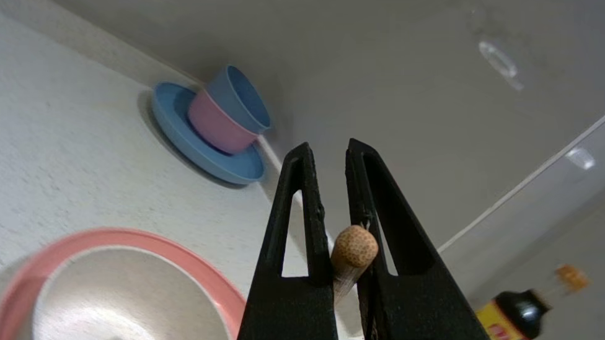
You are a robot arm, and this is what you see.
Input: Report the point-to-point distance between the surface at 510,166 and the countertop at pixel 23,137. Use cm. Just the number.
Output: 48.3
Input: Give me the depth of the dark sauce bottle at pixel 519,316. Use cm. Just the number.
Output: 48.2
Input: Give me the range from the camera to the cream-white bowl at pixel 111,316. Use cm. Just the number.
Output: 25.0
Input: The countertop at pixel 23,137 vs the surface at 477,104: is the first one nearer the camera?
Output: Yep.
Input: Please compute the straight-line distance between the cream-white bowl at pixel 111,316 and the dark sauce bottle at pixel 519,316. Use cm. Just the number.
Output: 45.6
